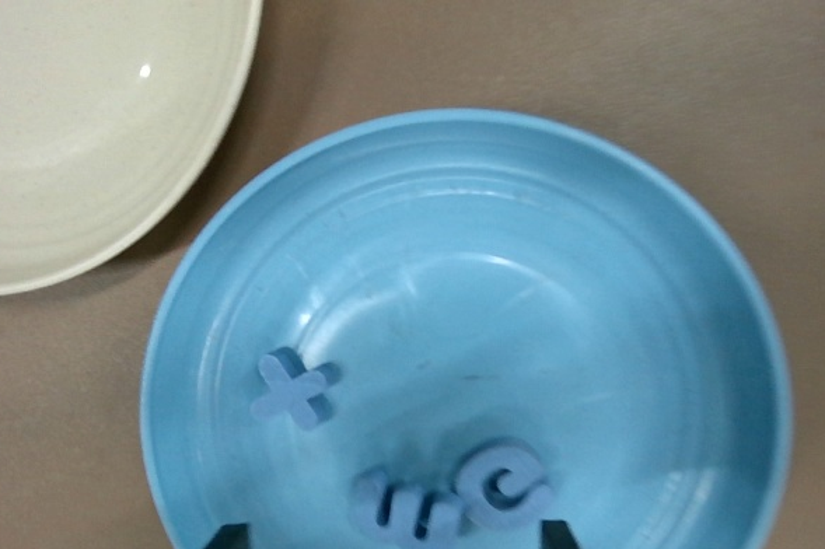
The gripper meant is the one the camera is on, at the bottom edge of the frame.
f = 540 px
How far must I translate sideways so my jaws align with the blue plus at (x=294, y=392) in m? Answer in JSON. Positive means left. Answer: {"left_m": 0.036}
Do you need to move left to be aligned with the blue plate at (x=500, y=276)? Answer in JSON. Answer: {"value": false}
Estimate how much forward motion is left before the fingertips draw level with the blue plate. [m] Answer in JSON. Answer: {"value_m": 0.023}
